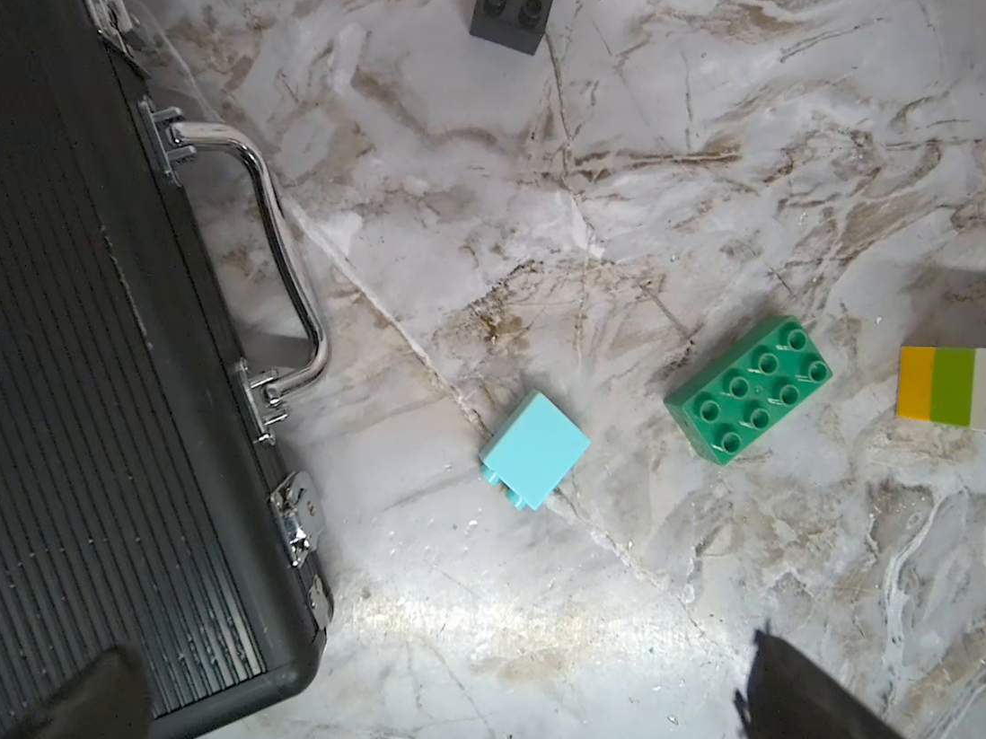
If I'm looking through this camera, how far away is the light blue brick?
approx. 26.5 centimeters

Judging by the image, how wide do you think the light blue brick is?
approx. 3.4 centimeters

